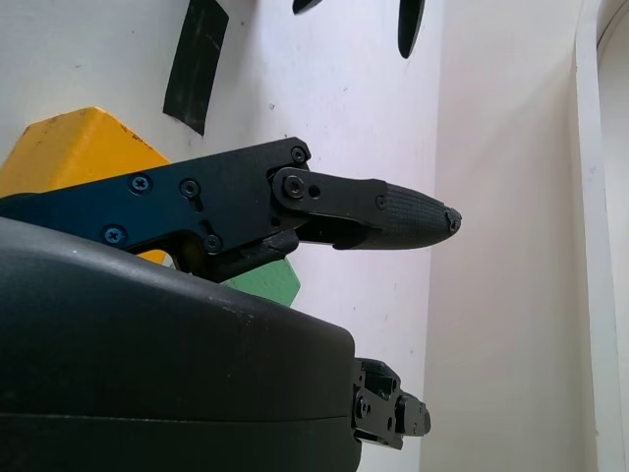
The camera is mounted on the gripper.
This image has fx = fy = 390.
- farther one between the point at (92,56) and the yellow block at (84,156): the point at (92,56)
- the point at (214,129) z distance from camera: 233 mm
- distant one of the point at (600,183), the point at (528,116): the point at (528,116)
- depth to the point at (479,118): 883 mm
